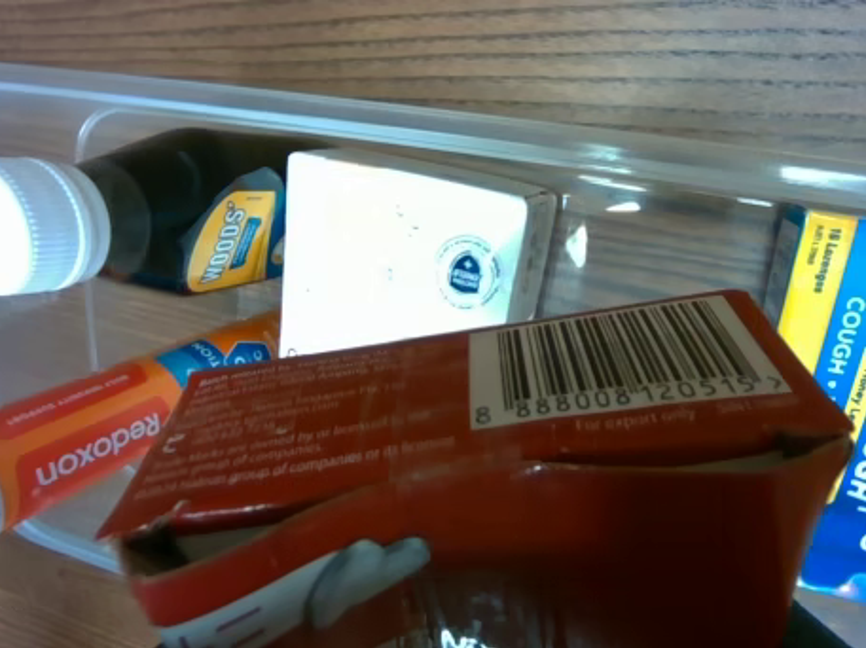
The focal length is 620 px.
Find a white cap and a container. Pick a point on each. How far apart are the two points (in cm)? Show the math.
White cap: at (19, 216), depth ≈ 12.7 cm
Container: at (664, 234), depth ≈ 20.3 cm
Gap across the image ≈ 15.5 cm
Depth gap = 20.3 − 12.7 = 7.6 cm
Total distance = √(gap across the image² + depth gap²) = √(15.5² + 7.6²) = 17.3 cm
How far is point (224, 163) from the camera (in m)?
0.177
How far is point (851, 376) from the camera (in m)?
0.162
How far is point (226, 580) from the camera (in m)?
0.056
